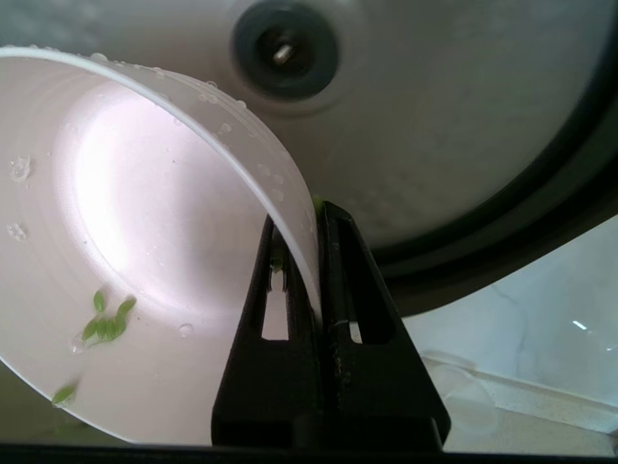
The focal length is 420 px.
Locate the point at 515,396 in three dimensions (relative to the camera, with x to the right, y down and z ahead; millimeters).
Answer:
(246, 198, 518)

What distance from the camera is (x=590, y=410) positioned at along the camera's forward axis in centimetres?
53.1

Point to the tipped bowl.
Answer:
(49, 225)

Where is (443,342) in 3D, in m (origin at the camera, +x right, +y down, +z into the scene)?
(0.150, 0.125, 0.483)

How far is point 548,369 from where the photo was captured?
50.1 centimetres

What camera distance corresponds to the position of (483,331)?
47.5cm

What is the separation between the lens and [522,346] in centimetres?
48.5

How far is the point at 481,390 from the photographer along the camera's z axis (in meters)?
0.51

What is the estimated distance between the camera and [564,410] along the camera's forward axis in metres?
0.53

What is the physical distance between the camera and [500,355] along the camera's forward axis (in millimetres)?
491

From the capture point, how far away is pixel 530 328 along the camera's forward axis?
47.1cm
